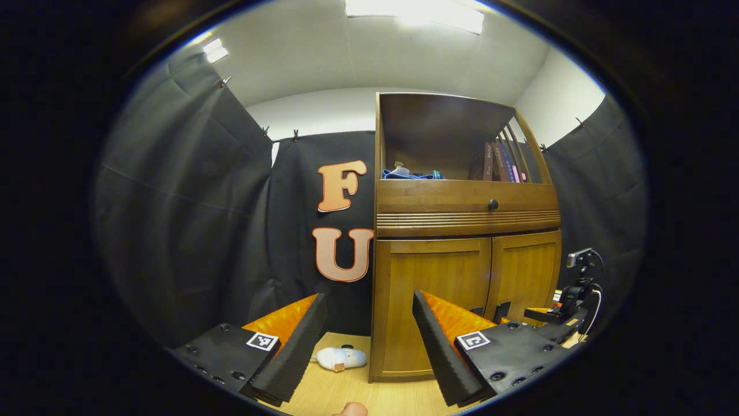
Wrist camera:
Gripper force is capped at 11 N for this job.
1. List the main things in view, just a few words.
wooden cabinet, wall letters, dark curtains, books, gripper jaws
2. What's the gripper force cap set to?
11 N
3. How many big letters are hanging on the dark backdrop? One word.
Two
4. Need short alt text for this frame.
Gripper facing a wooden cabinet, fisheye view
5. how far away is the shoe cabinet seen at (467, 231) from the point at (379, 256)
21 centimeters
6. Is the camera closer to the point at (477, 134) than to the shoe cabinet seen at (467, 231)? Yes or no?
no
